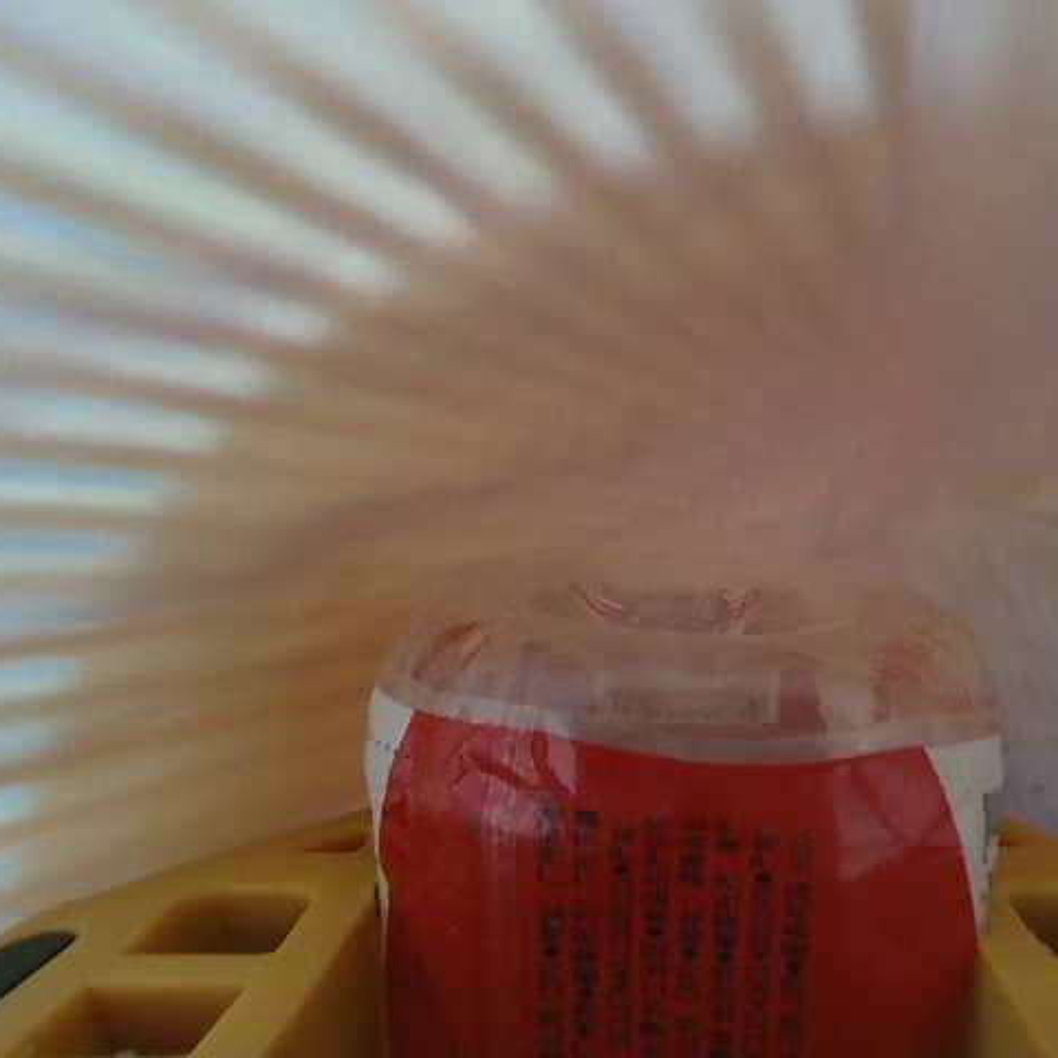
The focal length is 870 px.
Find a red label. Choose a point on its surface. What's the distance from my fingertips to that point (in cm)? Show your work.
Where the fingertips would meet: pixel (658, 836), depth ~ 9.4 cm
Red label: pixel (600, 902), depth ~ 6.4 cm
Ahead = object depth - fingertip depth = 6.4 - 9.4 = -3.0 cm
Right of the fingertips ~ -0.4 cm
Down from the fingertips ~ -0.6 cm
Total distance = sqrt(ahead**2 + right**2 + down**2) = sqrt((-3.0)**2 + (-0.4)**2 + (-0.6)**2) = 3.1 cm
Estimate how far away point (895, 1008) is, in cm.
6.4
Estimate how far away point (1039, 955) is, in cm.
6.2
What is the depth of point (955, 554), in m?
0.227
